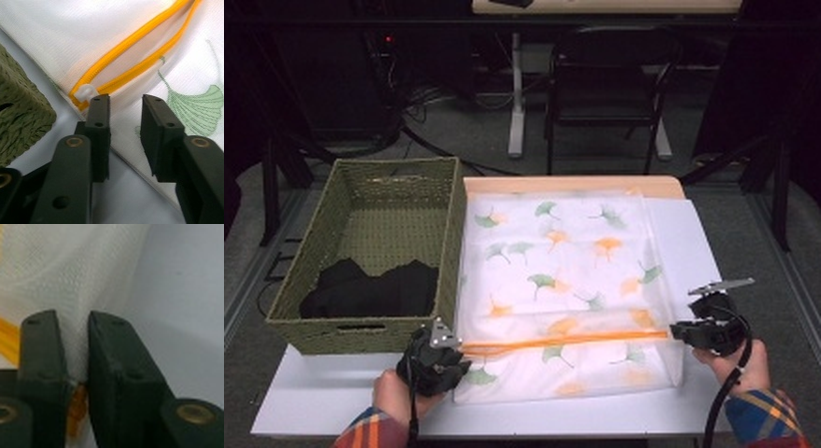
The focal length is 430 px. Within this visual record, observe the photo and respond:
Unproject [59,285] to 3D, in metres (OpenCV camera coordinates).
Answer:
(-0.016, -0.015, 0.127)

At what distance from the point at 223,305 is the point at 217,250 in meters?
0.02

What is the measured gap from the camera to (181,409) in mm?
74

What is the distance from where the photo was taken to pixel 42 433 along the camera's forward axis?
0.252 feet

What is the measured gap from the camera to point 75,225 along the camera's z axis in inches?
5.56

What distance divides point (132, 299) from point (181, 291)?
0.02 m

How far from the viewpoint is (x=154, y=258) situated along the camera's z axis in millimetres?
148

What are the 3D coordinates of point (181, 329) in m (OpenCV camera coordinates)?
(0.022, -0.002, 0.147)

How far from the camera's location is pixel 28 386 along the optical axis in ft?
0.25

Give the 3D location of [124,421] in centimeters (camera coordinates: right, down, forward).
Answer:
(0.2, 1.5, 7.7)

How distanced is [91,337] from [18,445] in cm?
4.0

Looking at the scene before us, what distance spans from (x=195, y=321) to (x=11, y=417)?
0.09 metres

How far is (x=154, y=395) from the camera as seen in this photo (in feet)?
0.25

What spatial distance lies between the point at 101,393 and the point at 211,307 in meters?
0.07

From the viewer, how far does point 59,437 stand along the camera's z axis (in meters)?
0.08

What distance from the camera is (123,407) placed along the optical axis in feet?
0.25

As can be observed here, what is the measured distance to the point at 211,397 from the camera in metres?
0.14
